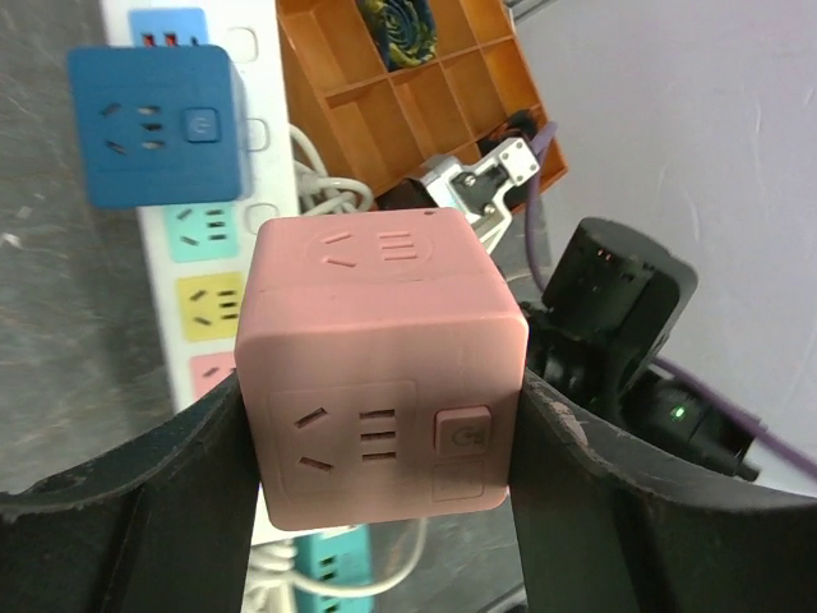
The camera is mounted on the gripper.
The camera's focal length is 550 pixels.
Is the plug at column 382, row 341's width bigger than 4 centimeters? Yes
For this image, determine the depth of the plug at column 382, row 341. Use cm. The depth is 11.0 centimeters.
